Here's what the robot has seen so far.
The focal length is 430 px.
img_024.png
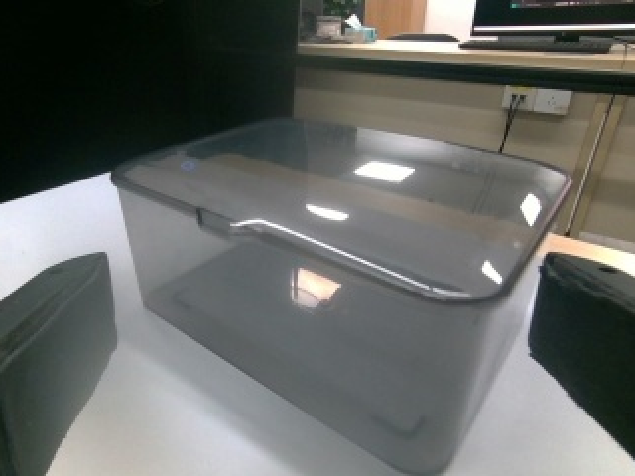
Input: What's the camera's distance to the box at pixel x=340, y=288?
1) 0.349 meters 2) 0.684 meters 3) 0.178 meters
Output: 3) 0.178 meters
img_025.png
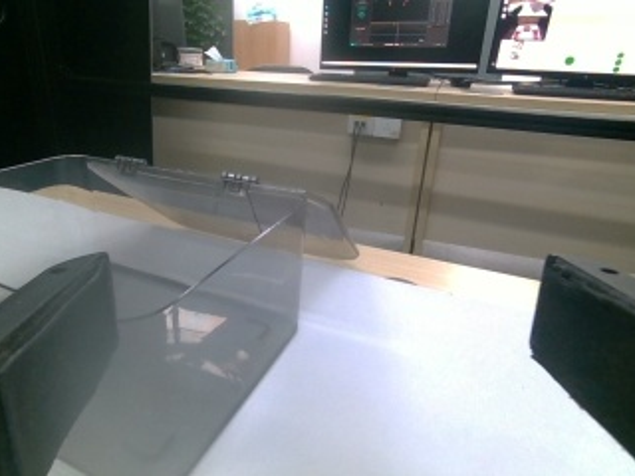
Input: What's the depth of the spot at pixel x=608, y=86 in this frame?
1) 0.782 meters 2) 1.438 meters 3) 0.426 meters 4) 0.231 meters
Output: 2) 1.438 meters
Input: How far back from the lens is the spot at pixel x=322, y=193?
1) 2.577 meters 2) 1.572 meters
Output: 2) 1.572 meters
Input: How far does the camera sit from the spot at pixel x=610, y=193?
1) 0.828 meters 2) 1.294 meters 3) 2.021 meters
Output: 2) 1.294 meters
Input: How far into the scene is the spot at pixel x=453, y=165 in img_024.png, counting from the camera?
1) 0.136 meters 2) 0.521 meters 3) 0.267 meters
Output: 3) 0.267 meters
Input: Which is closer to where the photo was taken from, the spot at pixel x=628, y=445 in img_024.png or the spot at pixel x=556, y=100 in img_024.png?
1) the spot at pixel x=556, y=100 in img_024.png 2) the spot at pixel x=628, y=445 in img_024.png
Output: 2) the spot at pixel x=628, y=445 in img_024.png
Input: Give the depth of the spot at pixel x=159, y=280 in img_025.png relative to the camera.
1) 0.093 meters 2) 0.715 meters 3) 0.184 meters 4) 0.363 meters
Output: 4) 0.363 meters
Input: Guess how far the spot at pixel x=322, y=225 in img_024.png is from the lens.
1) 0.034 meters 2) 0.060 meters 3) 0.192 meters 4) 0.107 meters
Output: 3) 0.192 meters
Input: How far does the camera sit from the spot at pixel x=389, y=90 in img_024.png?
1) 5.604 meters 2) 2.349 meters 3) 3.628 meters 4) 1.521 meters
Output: 4) 1.521 meters
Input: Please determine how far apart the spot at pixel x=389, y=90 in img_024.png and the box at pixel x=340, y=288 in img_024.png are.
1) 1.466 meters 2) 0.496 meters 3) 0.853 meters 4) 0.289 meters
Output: 1) 1.466 meters
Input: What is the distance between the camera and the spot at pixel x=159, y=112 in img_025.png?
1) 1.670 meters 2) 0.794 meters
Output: 1) 1.670 meters
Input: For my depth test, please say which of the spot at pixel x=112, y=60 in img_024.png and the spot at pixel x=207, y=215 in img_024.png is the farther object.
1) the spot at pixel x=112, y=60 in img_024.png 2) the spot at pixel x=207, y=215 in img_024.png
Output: 1) the spot at pixel x=112, y=60 in img_024.png
